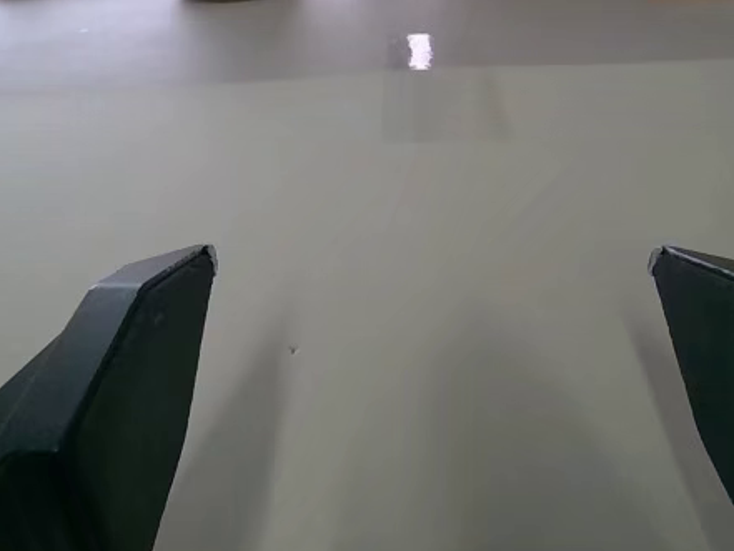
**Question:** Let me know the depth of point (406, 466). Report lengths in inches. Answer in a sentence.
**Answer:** The z-distance from the camera to point (406, 466) is 4.6 inches.

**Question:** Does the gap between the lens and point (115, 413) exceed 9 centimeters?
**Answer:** No.

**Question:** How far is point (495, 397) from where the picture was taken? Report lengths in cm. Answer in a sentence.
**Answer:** From the viewpoint of this photo, point (495, 397) is 12.6 centimeters away.

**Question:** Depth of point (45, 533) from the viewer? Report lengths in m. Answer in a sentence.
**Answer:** Point (45, 533) lies at roughly 0.063 meters from the camera.

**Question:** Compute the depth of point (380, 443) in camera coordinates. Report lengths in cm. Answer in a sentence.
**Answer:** From the viewpoint of this photo, point (380, 443) is 12.1 centimeters away.

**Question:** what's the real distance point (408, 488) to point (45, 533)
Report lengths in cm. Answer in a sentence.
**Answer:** The real-world distance between point (408, 488) and point (45, 533) is approximately 6.4 centimeters.

